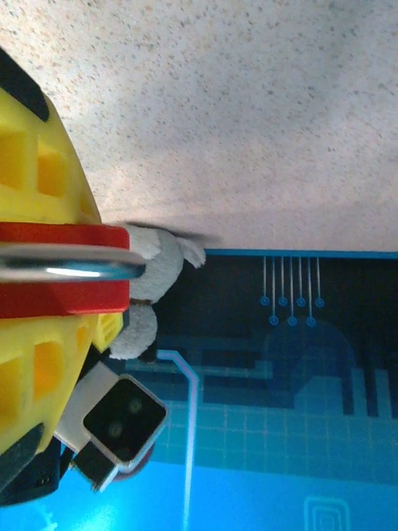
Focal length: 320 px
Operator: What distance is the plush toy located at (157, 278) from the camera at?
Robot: Roughly 53.6 centimeters.
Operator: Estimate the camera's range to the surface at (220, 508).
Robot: Roughly 57.3 centimeters.
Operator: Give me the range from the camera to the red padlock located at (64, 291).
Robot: Roughly 7.0 centimeters.
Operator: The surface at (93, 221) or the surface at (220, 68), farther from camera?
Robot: The surface at (220, 68).
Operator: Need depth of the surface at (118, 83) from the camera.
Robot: Roughly 26.1 centimeters.
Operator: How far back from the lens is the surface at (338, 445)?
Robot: Roughly 58.1 centimeters.
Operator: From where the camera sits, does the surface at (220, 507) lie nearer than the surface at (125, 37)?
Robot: No.
